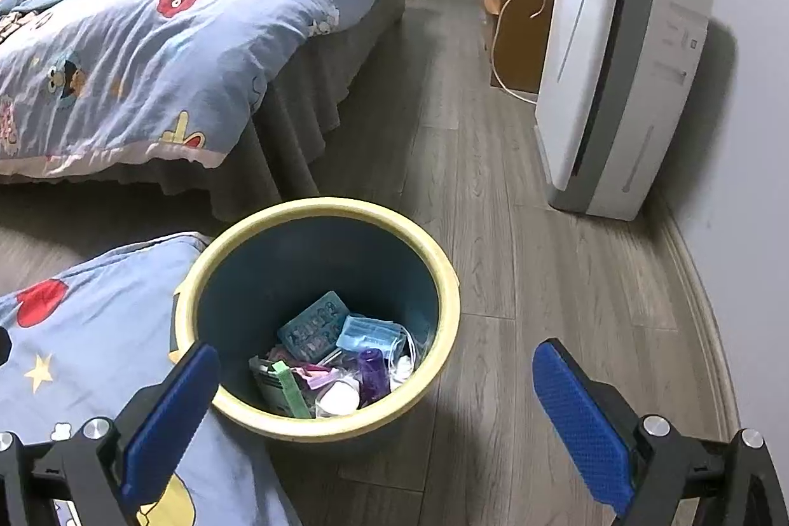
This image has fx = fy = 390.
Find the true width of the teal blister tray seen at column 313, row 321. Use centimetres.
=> about 6.8 centimetres
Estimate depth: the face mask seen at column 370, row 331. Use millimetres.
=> about 480 millimetres
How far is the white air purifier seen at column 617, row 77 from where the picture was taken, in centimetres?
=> about 57.5 centimetres
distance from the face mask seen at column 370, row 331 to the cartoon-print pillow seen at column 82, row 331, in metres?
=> about 0.350 metres
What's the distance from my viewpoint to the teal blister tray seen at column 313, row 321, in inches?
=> about 19.8 inches
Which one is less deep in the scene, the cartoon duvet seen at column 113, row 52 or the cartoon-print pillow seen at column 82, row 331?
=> the cartoon-print pillow
